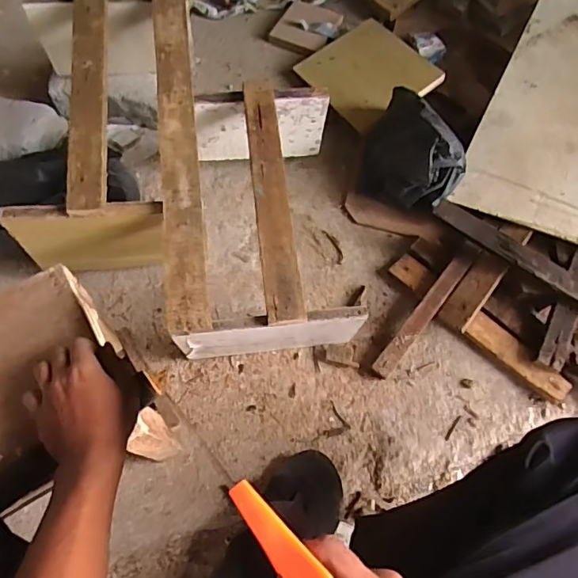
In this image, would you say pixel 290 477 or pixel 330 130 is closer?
pixel 290 477

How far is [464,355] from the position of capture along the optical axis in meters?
0.761

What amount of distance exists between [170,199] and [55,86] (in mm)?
440

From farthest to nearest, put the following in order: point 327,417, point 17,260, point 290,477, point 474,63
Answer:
point 474,63
point 17,260
point 327,417
point 290,477

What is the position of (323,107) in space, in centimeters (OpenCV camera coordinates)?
(5.3, -28.2, 76.7)

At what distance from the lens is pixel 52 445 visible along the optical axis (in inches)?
17.47

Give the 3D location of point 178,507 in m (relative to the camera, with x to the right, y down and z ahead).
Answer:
(-0.151, 0.298, 0.676)

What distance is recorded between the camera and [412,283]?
79.2cm

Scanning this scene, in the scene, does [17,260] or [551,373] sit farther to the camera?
[17,260]

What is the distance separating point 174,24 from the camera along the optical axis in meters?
0.744

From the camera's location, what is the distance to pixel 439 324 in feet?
2.522

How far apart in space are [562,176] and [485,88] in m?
0.214

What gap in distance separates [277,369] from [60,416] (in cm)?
35.8

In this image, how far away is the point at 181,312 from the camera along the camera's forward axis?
1.967ft

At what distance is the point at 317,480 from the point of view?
2.147 feet

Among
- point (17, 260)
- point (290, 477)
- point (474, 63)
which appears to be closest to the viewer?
point (290, 477)

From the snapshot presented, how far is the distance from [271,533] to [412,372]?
0.479 metres

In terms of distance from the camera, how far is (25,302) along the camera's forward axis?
1.815 feet

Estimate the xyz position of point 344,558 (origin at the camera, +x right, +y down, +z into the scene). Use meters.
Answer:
(0.034, 0.166, 0.305)

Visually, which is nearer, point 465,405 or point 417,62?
point 465,405

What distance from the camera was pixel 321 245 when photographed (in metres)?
0.840

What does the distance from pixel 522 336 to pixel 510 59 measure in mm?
499

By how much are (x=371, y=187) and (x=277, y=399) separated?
396 mm
